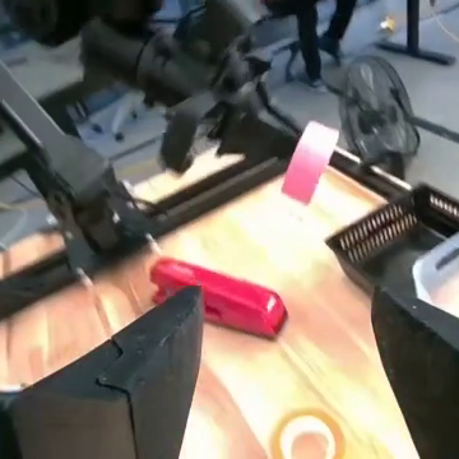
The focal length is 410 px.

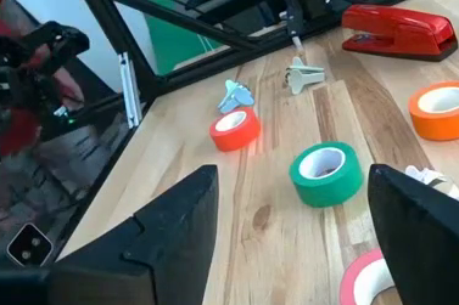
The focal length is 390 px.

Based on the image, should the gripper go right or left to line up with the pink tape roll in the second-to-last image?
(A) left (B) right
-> B
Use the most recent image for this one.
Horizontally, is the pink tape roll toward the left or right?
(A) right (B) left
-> A
